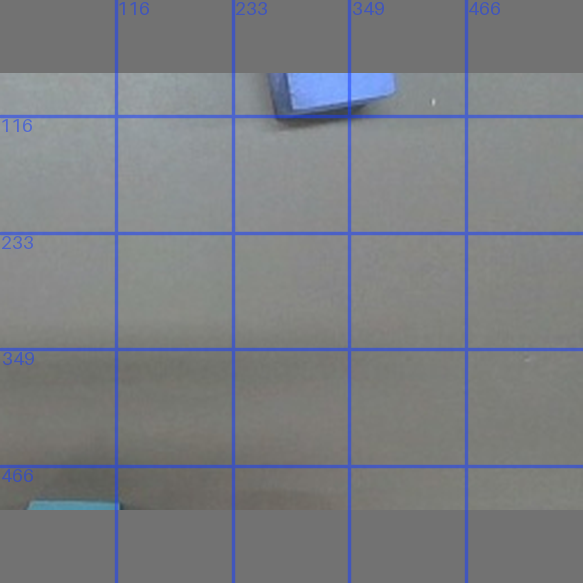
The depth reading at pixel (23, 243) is 52.9 centimetres.
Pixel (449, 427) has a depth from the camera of 59.6 centimetres.
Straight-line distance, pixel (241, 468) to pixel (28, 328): 16.7 centimetres.
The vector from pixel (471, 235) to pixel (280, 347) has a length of 14.0 centimetres.
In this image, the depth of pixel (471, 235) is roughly 58.0 centimetres.
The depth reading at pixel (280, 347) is 56.8 centimetres.
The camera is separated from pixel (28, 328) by 53.7 centimetres.
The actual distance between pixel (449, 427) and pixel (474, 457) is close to 2.7 centimetres.
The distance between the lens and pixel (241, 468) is 57.5 centimetres.
